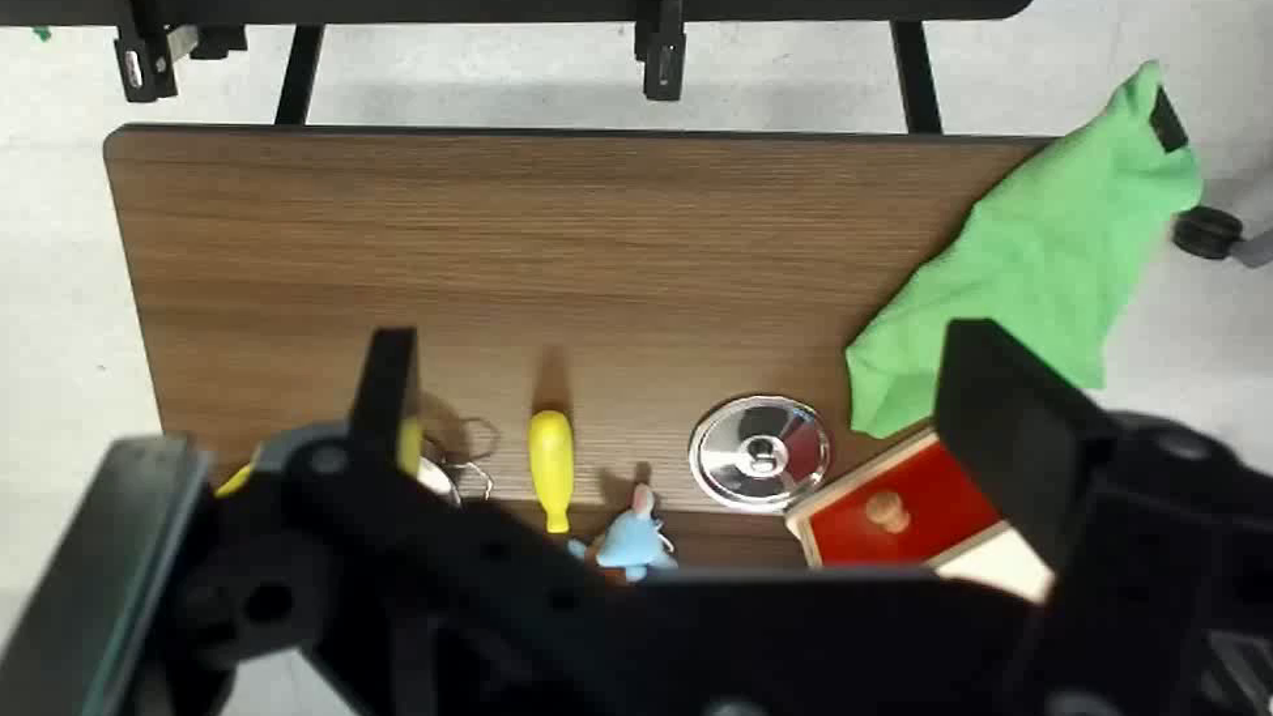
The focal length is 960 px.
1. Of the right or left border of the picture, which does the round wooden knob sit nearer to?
Right
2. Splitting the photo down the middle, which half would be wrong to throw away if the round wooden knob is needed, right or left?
Right
